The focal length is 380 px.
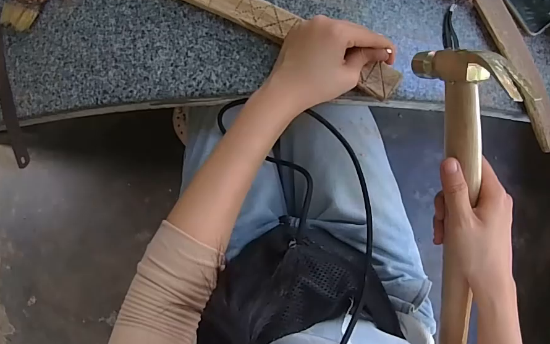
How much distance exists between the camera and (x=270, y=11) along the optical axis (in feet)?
1.154

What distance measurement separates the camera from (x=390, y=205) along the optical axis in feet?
1.416

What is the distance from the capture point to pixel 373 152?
447 mm

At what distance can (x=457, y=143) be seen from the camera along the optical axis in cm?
27.8

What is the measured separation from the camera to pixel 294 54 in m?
0.316

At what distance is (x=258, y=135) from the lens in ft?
1.011

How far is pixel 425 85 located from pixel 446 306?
23.2cm

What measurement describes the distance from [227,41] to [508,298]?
358mm

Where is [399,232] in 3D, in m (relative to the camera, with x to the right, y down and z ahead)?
(0.146, 0.070, 0.423)

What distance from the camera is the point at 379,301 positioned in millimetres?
337

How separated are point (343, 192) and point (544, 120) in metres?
0.255

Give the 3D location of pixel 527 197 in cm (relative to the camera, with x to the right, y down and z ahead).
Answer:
(77.5, 5.7, 98.1)

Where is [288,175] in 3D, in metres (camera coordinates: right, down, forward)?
(0.019, 0.005, 0.511)

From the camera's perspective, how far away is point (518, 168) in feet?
3.178

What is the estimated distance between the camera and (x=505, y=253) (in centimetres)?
27.1
